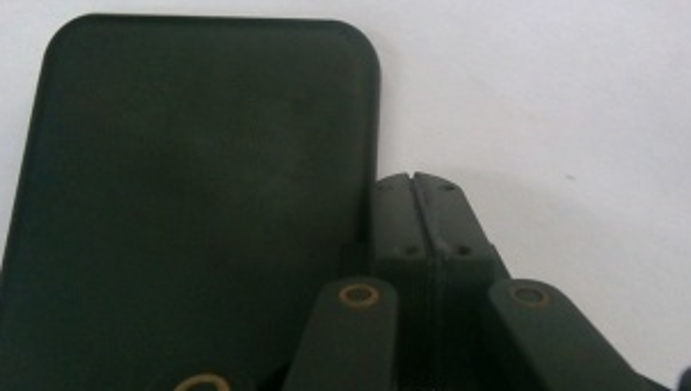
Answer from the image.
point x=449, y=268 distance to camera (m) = 0.07
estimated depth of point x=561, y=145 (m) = 0.11
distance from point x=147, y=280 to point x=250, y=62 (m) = 0.05
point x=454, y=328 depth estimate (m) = 0.07
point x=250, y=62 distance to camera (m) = 0.11
